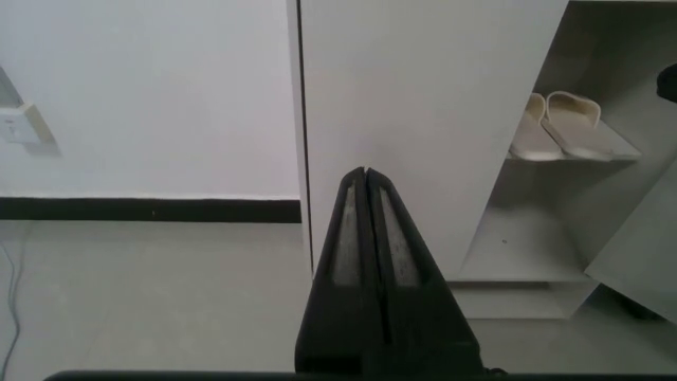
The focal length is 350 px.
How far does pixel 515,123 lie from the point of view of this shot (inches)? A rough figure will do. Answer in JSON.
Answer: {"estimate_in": 17}
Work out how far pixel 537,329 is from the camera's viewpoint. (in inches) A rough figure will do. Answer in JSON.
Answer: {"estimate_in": 29}
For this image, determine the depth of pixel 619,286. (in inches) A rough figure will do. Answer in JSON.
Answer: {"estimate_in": 24}
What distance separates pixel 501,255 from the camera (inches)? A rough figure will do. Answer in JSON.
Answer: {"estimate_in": 27}
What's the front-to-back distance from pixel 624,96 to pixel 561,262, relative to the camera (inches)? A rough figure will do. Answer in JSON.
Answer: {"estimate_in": 4}
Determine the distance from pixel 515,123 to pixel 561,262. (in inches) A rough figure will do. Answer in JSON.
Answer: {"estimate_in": 16}
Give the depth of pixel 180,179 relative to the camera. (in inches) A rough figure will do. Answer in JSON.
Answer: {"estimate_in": 33}
